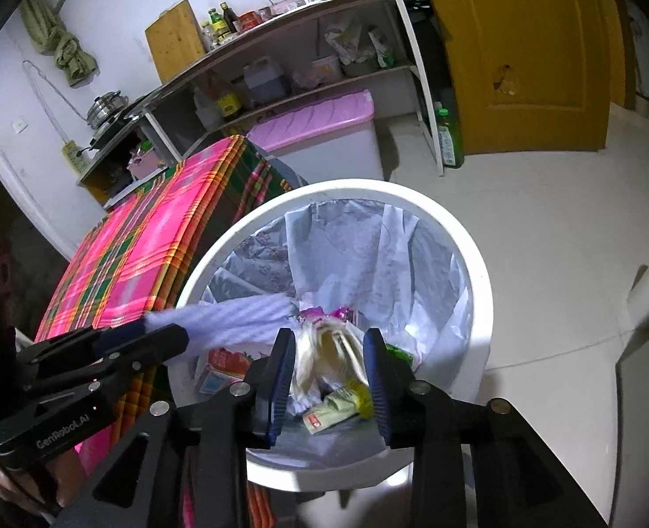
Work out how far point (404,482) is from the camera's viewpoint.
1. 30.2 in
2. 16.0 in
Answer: 2
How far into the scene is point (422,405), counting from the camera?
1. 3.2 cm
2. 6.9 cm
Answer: 2
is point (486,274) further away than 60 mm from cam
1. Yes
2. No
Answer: 1
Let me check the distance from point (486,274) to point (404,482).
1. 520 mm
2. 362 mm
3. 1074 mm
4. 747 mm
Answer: 1
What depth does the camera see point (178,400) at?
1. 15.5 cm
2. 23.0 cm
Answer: 1
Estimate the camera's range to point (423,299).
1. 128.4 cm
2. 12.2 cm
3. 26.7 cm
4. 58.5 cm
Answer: 3
